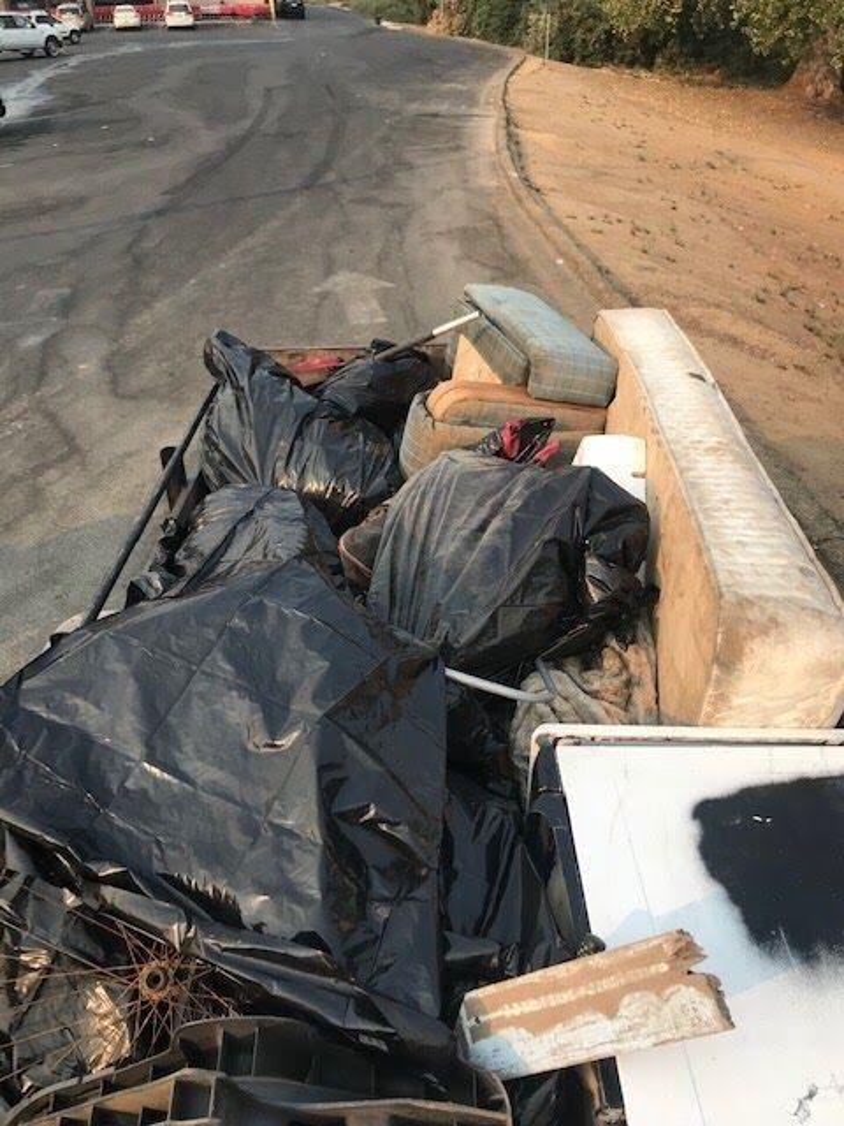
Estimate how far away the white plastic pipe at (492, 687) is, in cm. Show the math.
Opposite edges: (448, 679), (550, 690)
Physical size ≈ 26.6 cm
Apparent size = √((550 − 448)² + (690 − 679)²) = 103 px
Focal length ≈ 820 px
Depth = focal length × physical size ÷ apparent size = 820 × 26.6 ÷ 103 = 211.8 cm
